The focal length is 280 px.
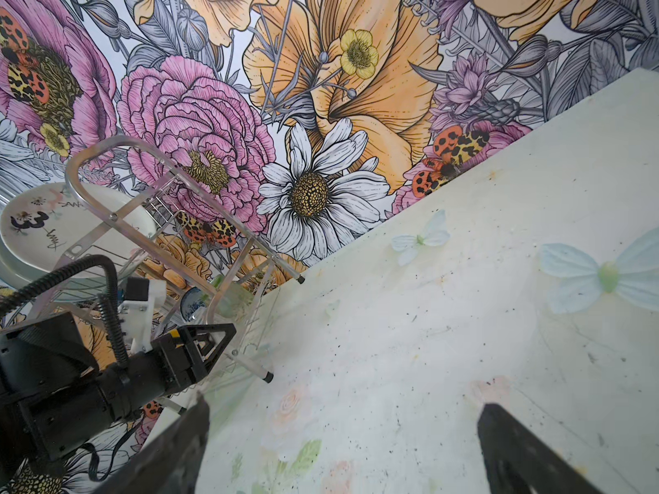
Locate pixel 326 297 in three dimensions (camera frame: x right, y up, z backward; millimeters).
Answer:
(-4, -93, -533)

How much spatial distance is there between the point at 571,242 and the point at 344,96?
0.385 meters

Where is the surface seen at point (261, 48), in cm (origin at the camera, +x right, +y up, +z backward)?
(-10.8, 29.8, -46.9)

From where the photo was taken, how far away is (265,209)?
647mm

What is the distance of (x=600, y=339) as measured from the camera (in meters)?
0.201

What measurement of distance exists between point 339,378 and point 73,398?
27.9 centimetres

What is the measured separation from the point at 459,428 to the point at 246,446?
327 mm

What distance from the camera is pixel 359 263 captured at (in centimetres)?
52.8

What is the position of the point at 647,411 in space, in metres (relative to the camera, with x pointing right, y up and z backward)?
(0.204, -0.098, -0.161)

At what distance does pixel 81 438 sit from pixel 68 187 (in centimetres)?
30.1

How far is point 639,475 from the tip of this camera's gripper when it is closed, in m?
0.200

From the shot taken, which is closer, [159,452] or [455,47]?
[159,452]

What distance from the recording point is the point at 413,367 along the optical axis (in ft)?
0.984

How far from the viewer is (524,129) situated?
45.7cm

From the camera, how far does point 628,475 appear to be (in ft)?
0.491

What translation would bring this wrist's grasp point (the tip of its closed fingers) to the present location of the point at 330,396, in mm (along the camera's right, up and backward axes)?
(-2, -130, -266)

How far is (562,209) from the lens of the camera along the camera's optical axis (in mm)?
300

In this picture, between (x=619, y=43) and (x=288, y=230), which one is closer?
(x=619, y=43)

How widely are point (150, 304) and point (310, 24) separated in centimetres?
43.7

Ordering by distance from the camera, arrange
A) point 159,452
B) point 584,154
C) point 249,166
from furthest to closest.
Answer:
1. point 249,166
2. point 584,154
3. point 159,452

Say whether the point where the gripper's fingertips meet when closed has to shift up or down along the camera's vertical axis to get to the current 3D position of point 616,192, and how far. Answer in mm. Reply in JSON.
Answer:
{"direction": "up", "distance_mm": 107}

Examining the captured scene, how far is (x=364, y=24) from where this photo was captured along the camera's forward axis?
42.3 cm

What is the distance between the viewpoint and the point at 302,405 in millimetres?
385

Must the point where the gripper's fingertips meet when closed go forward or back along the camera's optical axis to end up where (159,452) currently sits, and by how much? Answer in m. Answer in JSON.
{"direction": "back", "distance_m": 0.022}

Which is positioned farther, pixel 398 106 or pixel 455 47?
pixel 398 106

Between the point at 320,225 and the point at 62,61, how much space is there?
0.546 meters

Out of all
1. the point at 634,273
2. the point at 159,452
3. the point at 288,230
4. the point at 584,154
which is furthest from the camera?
the point at 288,230
